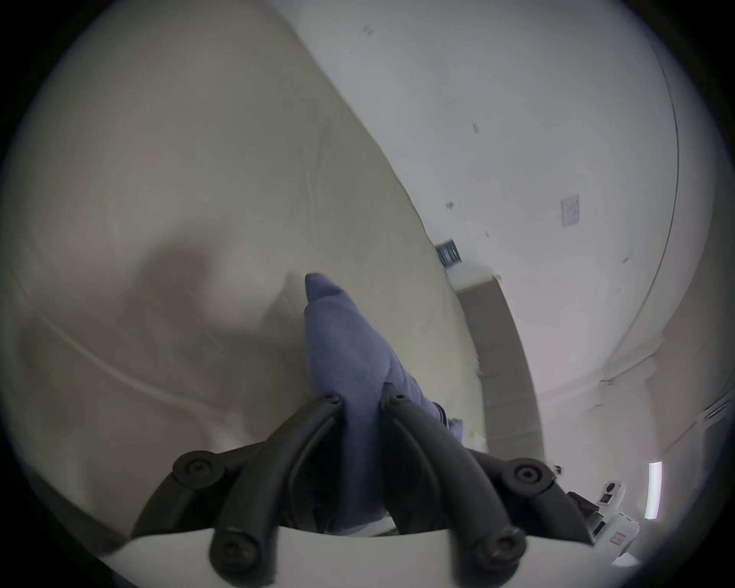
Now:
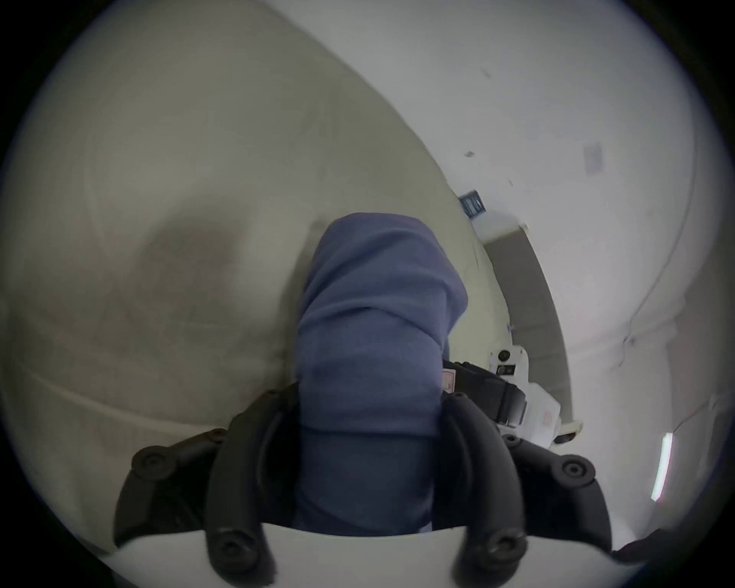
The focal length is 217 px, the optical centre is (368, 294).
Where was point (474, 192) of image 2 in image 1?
[451, 241]
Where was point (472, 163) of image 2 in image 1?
[451, 214]
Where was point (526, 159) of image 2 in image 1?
[503, 212]
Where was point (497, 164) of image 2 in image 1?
[475, 216]
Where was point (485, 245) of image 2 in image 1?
[458, 293]
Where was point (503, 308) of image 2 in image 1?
[472, 354]
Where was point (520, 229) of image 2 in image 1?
[494, 279]
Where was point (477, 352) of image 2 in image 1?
[439, 392]
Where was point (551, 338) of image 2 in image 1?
[520, 383]
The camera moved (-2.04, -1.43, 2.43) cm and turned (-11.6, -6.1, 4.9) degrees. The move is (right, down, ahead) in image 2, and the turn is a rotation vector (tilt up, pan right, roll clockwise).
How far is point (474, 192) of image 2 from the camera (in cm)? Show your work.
Match in image 1: (451, 241)
Lens distortion: too large to triangulate
Depth by eye ~ 107.0 cm
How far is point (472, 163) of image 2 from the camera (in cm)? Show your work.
Match in image 1: (451, 214)
Lens distortion: too large to triangulate
Depth by eye ~ 92.0 cm
